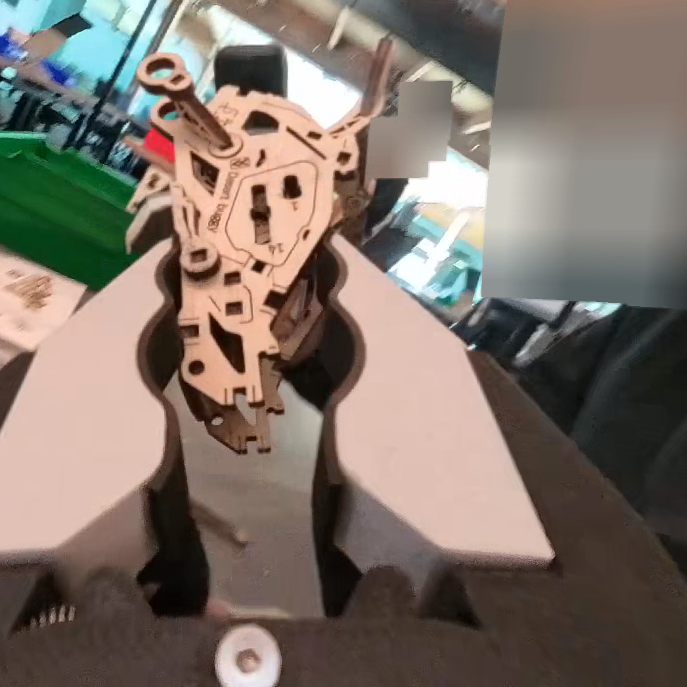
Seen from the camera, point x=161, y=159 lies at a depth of 66 inches.
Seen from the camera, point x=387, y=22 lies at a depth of 159 inches.
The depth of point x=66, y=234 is 20 inches.
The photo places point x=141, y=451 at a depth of 3 inches.
